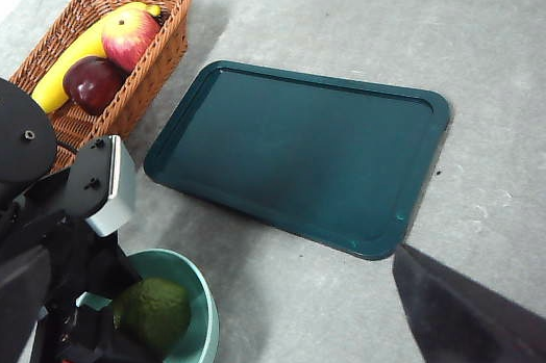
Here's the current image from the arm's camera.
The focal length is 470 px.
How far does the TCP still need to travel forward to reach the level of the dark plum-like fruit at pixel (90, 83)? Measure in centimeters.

40.1 cm

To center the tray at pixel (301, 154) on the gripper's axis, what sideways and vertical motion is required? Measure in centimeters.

Right 7.4 cm, down 9.1 cm

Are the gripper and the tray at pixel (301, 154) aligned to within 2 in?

No

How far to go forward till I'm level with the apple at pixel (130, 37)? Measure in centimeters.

42.7 cm

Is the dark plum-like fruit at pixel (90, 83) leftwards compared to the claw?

Yes

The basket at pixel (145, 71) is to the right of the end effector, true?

No

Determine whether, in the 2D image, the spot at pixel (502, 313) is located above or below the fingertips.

Below

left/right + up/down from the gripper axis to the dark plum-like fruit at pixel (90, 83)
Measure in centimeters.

Left 14.3 cm, down 4.9 cm

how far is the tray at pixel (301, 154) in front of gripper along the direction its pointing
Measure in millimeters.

297 mm

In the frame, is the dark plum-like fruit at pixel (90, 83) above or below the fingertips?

Above

